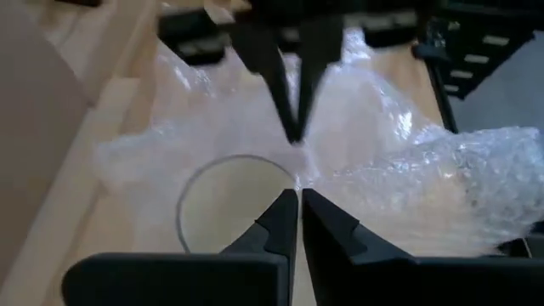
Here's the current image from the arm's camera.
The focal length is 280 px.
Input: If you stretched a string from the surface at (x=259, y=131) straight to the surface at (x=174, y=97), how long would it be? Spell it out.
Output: Thirteen centimetres.
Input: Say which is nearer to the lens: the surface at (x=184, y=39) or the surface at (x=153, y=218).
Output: The surface at (x=184, y=39).
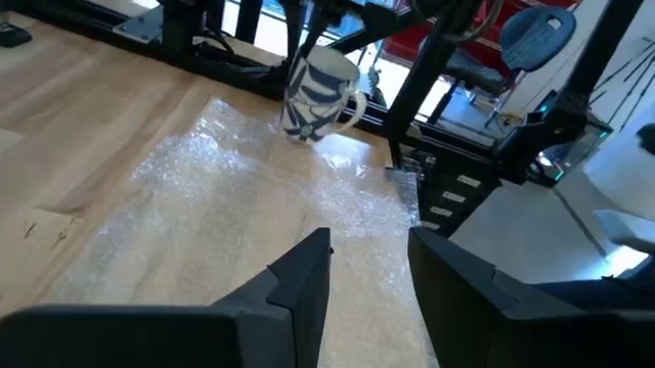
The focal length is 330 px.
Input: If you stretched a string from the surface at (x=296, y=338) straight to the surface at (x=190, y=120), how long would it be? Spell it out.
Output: Forty centimetres.
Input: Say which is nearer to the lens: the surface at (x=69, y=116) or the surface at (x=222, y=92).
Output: The surface at (x=69, y=116).
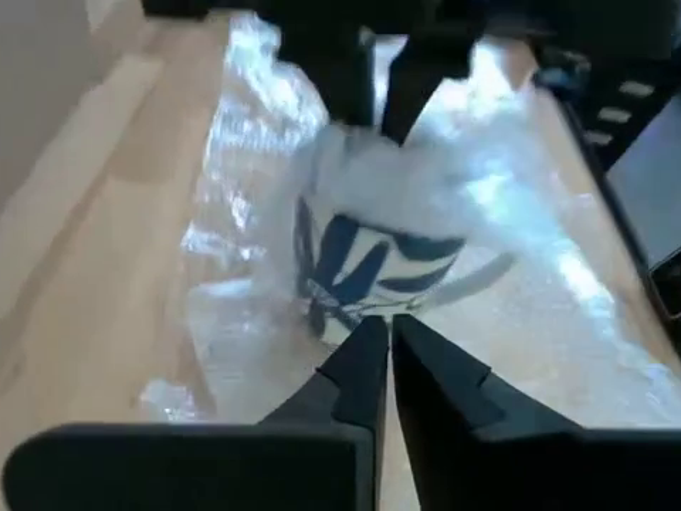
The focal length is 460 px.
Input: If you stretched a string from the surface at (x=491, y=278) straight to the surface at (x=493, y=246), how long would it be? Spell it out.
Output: Three centimetres.
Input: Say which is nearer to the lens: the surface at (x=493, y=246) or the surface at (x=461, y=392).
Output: The surface at (x=461, y=392).
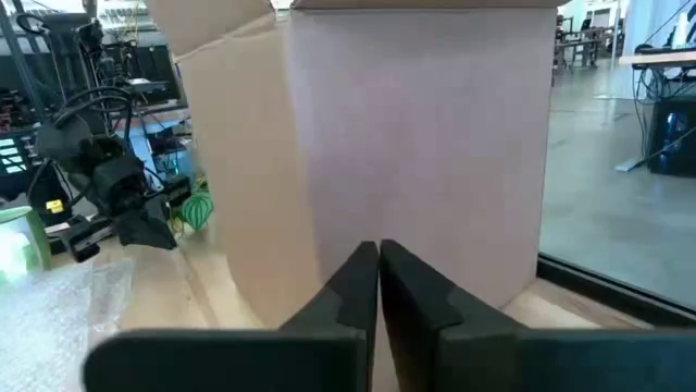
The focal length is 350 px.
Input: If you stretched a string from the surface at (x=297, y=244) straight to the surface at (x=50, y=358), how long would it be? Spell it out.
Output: Thirty-three centimetres.
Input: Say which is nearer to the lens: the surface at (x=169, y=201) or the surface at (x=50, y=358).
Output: The surface at (x=50, y=358).
